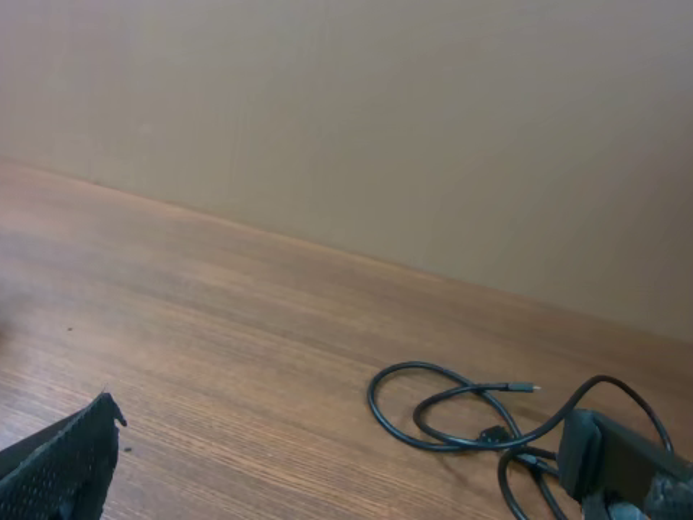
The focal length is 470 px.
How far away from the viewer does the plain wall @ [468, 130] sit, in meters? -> The plain wall @ [468, 130] sits about 0.562 meters away.
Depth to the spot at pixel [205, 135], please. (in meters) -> The depth is 0.643 meters.
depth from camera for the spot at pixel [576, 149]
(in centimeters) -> About 54.2 centimeters.
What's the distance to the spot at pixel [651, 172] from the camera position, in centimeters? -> I'd estimate 53.3 centimeters.
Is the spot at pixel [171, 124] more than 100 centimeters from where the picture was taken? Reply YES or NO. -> NO
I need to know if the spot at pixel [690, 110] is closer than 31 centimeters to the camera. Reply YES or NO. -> NO
